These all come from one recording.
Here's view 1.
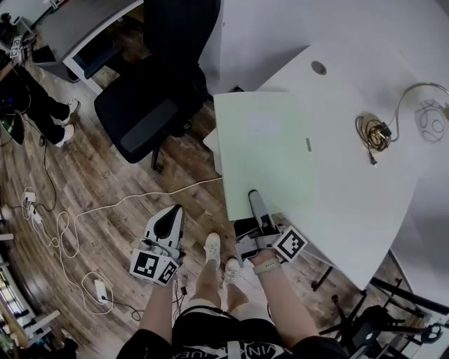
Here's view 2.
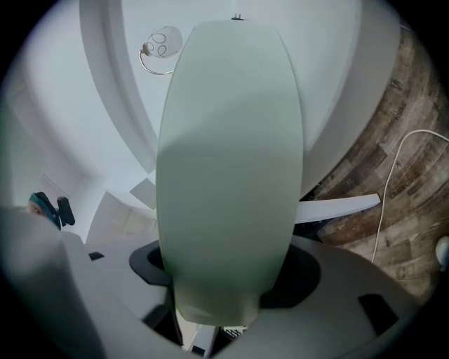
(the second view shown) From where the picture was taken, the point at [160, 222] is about 5 centimetres away.
